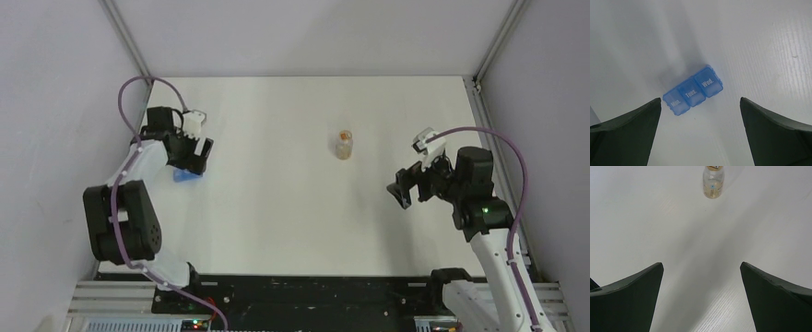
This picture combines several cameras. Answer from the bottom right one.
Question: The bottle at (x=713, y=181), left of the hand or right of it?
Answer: right

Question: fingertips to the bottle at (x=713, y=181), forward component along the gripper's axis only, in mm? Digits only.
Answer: 231

